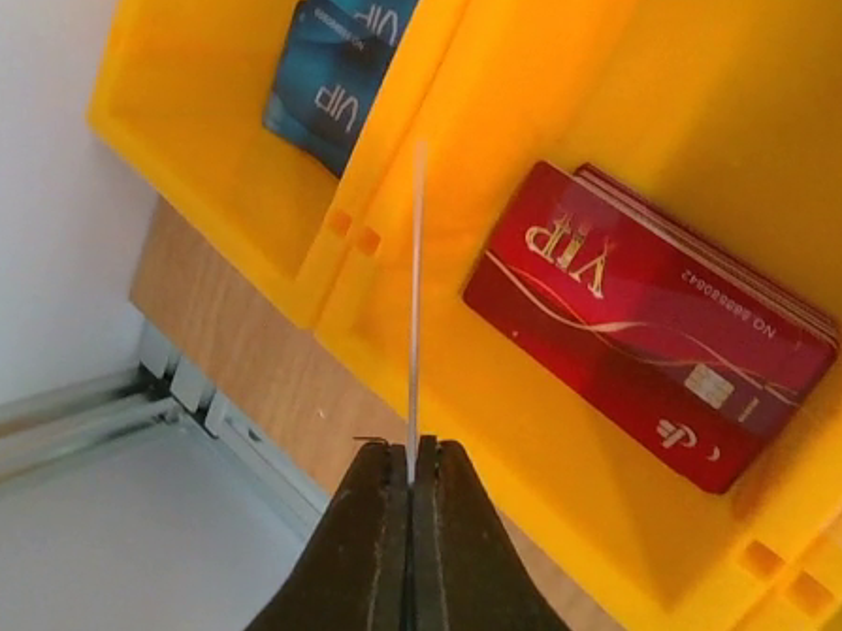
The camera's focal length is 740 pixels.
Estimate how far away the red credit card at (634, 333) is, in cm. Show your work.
Physical size ≈ 5.5 cm
Edges: (589, 401), (695, 245)
Size in the image = √((695 - 589)² + (401 - 245)²) = 189 px
Depth = focal length · physical size / size in the image = 740 · 5.5 / 189 = 21.5 cm
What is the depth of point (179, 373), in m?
0.387
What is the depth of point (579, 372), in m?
0.220
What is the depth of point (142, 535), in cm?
34.4
